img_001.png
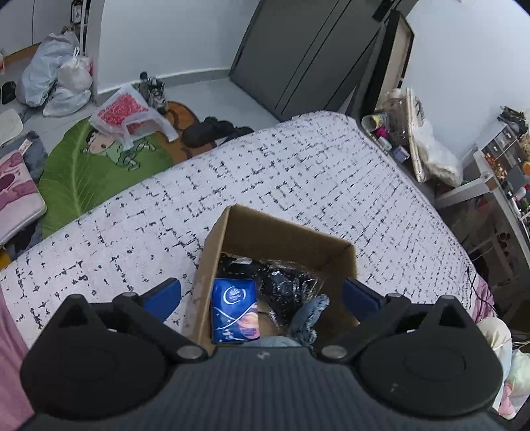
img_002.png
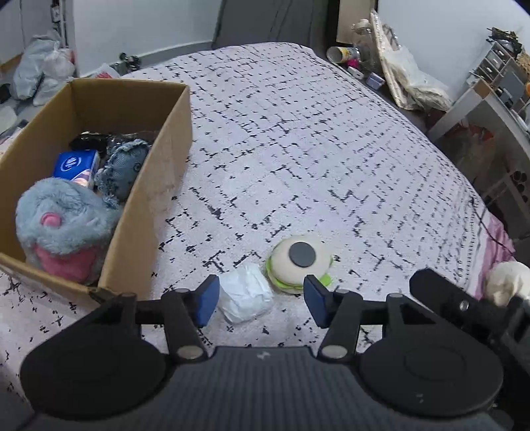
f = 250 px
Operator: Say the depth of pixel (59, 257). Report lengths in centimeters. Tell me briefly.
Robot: Approximately 11.9 centimetres.
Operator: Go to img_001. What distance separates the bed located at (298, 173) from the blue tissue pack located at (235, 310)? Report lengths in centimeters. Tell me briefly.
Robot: Somewhere around 28.7 centimetres.
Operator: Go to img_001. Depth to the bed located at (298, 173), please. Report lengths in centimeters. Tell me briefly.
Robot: That's 44.9 centimetres.
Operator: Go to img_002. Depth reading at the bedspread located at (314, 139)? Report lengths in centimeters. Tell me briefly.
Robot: Depth: 33.8 centimetres.
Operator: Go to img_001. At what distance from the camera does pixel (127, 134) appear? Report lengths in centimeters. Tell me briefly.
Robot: Looks like 82.2 centimetres.
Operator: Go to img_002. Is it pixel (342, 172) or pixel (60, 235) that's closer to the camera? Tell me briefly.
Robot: Pixel (60, 235) sits closer.
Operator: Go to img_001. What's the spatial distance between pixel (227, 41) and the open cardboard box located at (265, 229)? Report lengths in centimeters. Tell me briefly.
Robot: Best guess: 145.3 centimetres.
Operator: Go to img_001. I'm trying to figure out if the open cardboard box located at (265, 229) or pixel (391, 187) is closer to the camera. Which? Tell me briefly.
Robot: That would be the open cardboard box located at (265, 229).
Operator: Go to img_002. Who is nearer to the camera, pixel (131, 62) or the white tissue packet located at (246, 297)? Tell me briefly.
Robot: That's the white tissue packet located at (246, 297).
